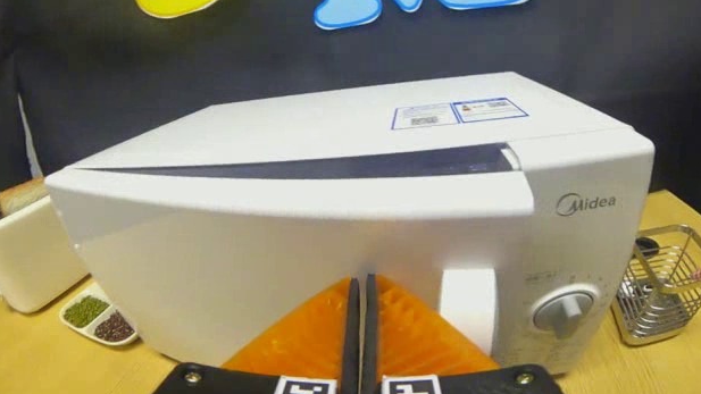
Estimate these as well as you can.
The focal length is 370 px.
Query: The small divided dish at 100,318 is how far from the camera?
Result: 38.9 centimetres.
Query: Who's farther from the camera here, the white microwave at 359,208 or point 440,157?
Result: Point 440,157.
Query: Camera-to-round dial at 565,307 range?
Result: 17.3 centimetres.
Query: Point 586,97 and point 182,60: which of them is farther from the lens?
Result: Point 182,60.
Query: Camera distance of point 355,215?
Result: 14.4 centimetres.
